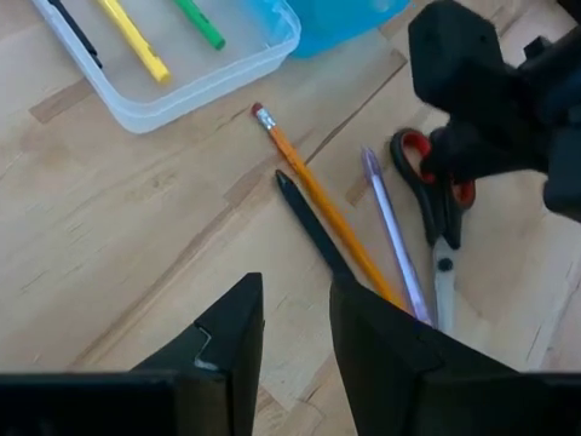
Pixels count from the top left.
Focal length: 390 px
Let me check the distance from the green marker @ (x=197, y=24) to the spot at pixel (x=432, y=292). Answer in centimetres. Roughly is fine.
Roughly 25 cm
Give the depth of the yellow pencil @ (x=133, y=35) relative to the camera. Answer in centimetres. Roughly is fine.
Roughly 24 cm
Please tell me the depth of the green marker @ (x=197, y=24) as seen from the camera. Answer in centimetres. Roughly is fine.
Roughly 27 cm
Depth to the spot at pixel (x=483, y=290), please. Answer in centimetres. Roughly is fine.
Roughly 31 cm
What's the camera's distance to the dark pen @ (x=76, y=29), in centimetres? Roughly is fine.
Roughly 24 cm
